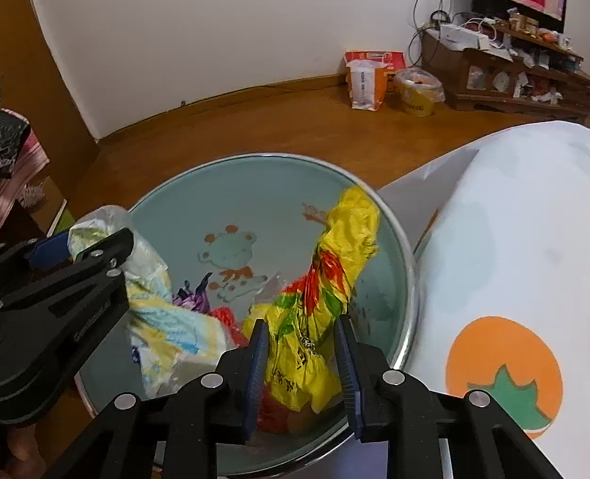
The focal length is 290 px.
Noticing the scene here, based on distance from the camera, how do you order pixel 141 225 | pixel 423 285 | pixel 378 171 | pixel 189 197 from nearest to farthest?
pixel 423 285
pixel 141 225
pixel 189 197
pixel 378 171

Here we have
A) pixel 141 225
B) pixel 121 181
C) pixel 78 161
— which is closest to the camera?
pixel 141 225

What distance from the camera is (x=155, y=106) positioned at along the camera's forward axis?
1.71 meters

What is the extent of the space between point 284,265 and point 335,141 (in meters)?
1.12

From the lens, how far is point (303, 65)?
1609 mm

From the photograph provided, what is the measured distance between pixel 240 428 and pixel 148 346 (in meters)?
0.08

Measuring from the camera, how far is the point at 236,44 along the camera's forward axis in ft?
4.78

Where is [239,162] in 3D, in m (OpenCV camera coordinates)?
(-0.044, -0.061, 0.222)

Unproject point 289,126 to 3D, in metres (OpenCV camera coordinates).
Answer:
(-0.030, -0.586, 1.427)

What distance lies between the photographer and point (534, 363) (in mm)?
84

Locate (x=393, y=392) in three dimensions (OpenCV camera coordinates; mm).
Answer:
(26, 41, 66)

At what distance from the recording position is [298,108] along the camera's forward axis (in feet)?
5.07

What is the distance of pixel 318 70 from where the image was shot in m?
1.64

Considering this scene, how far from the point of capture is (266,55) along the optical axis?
1538 mm

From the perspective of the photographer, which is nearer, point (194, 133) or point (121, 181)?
point (121, 181)

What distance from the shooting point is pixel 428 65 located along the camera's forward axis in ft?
4.78

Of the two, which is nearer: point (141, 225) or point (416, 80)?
point (141, 225)

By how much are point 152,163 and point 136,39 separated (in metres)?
0.87

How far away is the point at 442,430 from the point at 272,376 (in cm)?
7.5

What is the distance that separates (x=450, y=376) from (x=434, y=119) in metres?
1.56

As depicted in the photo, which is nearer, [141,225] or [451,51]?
[141,225]

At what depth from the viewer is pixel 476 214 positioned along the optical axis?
13.9cm

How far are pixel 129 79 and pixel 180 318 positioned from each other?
206.7 cm
